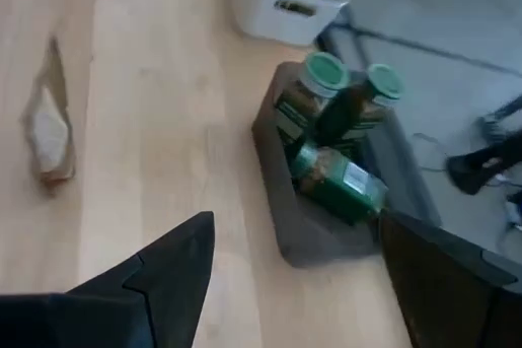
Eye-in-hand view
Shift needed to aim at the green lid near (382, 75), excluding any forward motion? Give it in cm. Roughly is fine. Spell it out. Eleven centimetres right; three centimetres up.
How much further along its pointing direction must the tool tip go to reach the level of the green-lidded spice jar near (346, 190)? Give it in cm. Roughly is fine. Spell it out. Twenty centimetres.
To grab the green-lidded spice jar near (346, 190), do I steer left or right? Right.
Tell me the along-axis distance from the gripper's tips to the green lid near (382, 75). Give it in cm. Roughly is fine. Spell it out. Twenty-four centimetres.
